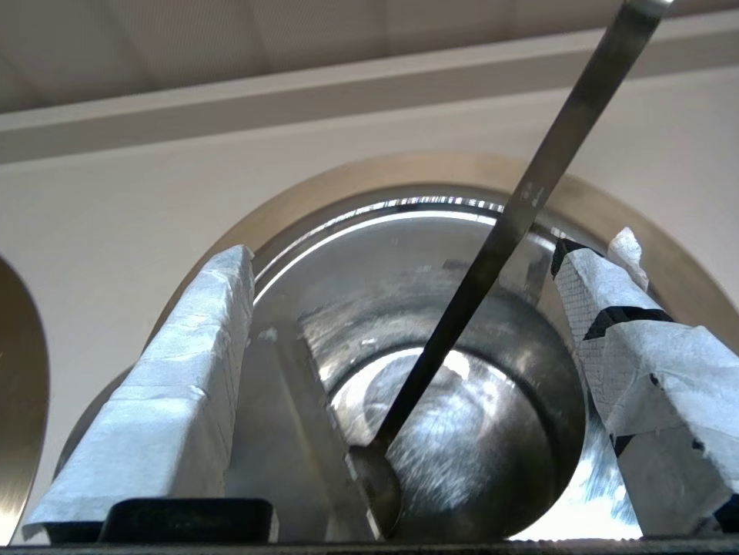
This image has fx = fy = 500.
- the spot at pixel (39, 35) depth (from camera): 28.1 centimeters.
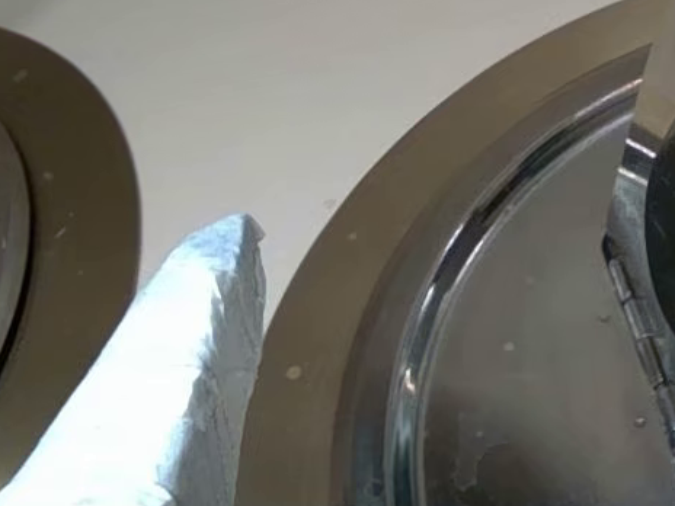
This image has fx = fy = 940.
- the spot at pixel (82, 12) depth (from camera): 36.1 centimeters.
